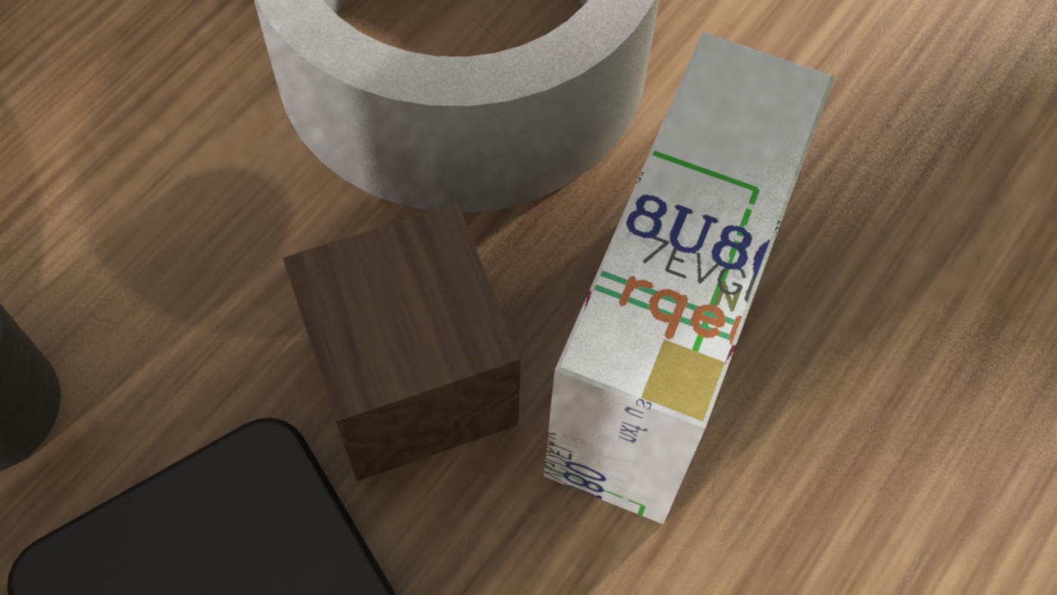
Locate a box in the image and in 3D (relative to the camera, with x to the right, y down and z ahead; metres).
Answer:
(680, 276), at (0.030, -0.004, 0.239)

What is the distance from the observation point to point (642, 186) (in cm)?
24.8

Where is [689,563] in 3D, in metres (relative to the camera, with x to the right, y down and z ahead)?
(0.037, 0.061, 0.281)

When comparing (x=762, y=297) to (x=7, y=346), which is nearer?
(x=7, y=346)

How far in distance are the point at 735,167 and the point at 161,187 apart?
0.156m

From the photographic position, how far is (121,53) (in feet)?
1.116

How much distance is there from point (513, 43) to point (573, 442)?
133 mm

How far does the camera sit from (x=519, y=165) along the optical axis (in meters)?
0.305

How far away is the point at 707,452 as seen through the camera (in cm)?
29.3

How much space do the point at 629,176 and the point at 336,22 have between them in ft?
0.288

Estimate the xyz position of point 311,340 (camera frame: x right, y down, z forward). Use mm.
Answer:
(-46, 9, 259)

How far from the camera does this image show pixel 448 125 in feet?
0.933

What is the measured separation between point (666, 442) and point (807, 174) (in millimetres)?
117

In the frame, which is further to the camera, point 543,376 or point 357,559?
point 543,376

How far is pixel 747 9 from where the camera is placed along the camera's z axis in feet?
1.153

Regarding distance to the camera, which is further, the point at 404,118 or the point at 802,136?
the point at 404,118

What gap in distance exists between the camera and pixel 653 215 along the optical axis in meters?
0.245

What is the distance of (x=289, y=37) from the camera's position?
28.5 cm
